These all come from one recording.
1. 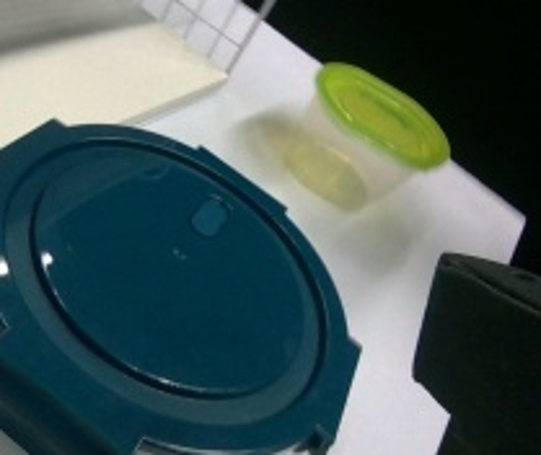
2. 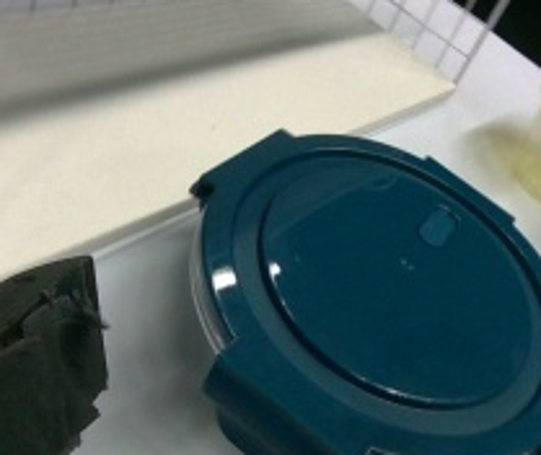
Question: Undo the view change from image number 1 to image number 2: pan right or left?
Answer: right

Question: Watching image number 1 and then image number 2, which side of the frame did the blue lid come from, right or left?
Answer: left

